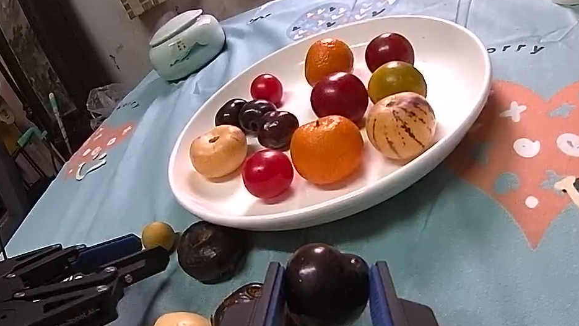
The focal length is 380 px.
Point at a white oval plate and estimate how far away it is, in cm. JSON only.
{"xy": [450, 56], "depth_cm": 27.9}
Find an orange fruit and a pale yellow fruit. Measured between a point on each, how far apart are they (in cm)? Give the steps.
Orange fruit: pixel (326, 149), depth ≈ 22.0 cm
Pale yellow fruit: pixel (402, 120), depth ≈ 20.6 cm
Difference in the image plane ≈ 4.4 cm
Depth difference = 22.0 − 20.6 = 1.4 cm
Straight-line distance = √(difference in the image plane² + depth difference²) = √(4.4² + 1.4²) = 4.6 cm
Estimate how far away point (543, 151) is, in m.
0.20
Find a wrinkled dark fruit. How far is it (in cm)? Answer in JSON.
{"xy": [212, 252], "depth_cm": 21.8}
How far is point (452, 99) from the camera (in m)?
0.25
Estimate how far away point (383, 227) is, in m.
0.20
